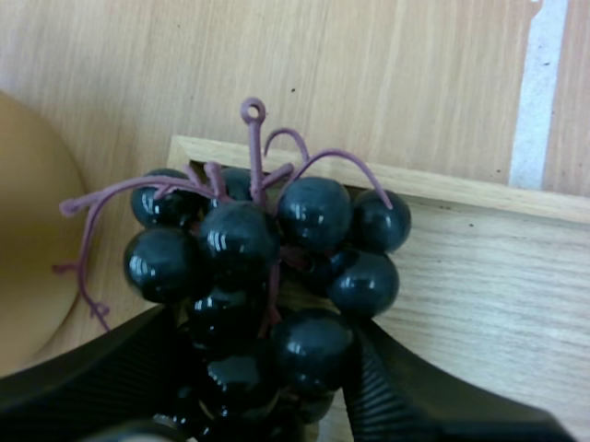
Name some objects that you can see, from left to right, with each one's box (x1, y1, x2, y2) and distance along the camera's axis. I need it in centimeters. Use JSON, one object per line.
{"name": "beige round container", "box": [0, 93, 84, 376], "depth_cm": 12.4}
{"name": "wooden tray", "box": [168, 136, 590, 441], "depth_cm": 12.7}

